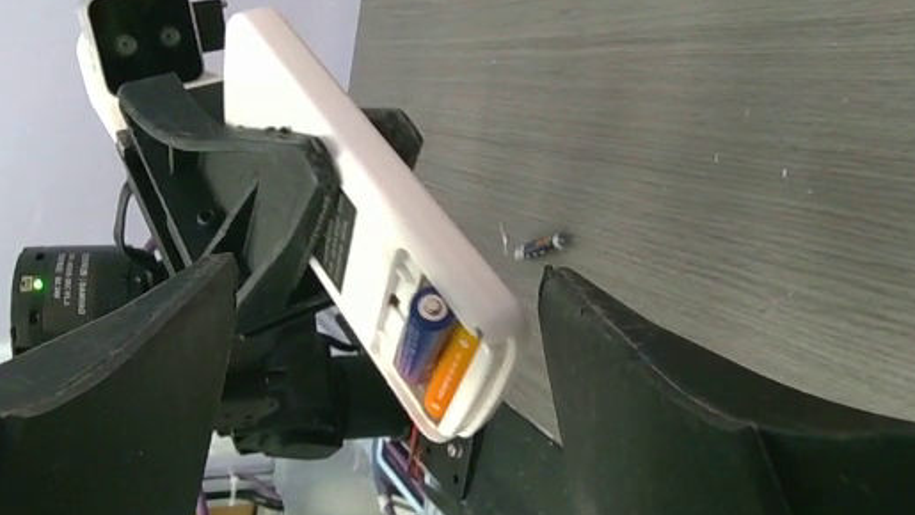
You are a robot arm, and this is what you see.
> Identify whether the orange battery at <450, 373> is left or right of the gripper in the image.
Right.
> Along the approach vector, what's the offset from the TCP to the remote at <393, 203>, in centimetres?
2.0 centimetres.
